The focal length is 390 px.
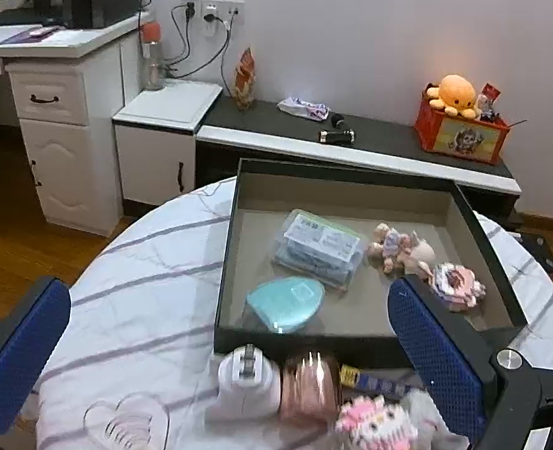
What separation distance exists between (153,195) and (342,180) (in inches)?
41.73

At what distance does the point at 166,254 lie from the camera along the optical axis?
38.4 cm

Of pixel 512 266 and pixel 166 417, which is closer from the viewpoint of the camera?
pixel 166 417

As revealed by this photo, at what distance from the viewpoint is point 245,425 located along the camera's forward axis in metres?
0.26

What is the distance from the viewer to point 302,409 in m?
0.25

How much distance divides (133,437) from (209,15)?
140.3 centimetres

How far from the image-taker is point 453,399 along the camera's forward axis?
78 mm

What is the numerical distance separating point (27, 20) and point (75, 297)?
1.36 m

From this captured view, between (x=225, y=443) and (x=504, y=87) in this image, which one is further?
(x=504, y=87)

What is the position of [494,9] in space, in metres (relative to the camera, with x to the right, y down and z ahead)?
(0.873, -0.767, 1.134)

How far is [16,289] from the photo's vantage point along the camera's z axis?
1.08 meters

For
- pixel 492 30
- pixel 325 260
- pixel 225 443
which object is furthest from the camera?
pixel 492 30

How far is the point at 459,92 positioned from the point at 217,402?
4.185 feet

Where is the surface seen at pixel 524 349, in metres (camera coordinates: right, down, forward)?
(0.265, 0.140, 0.332)

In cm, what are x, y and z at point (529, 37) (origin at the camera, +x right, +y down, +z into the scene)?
(106.0, -68.6, 117.2)

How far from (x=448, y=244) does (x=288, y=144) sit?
838mm

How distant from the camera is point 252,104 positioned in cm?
142.3

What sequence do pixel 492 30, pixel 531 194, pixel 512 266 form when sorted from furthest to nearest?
pixel 531 194 → pixel 492 30 → pixel 512 266

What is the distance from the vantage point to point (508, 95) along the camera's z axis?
4.388 feet

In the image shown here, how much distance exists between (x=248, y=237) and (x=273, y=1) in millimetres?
1149

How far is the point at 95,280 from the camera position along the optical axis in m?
0.34

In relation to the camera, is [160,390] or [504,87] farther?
[504,87]

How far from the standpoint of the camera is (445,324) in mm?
88
